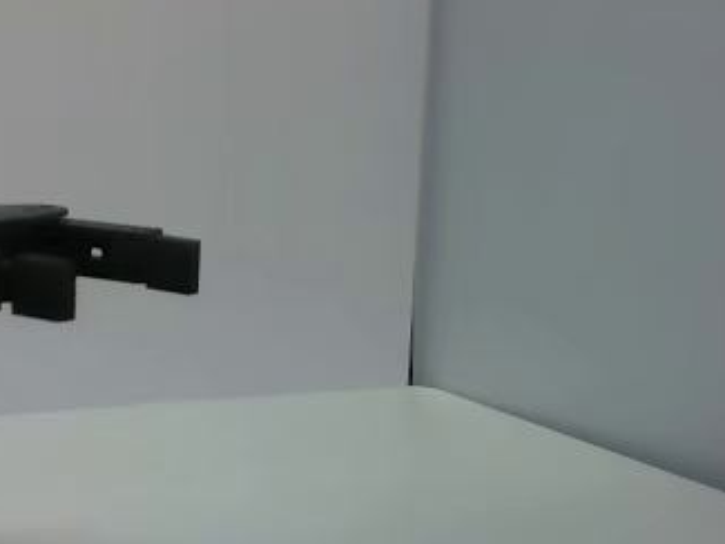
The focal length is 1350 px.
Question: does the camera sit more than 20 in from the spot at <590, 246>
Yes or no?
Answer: yes

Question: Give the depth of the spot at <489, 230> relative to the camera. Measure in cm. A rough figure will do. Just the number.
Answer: 94

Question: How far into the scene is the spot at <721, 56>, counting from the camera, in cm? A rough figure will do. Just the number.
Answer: 76

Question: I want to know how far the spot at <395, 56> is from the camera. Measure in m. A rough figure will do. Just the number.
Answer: 0.97

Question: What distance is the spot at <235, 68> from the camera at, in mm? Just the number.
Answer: 905

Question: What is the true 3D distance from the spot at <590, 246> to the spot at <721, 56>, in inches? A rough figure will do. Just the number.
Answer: 6

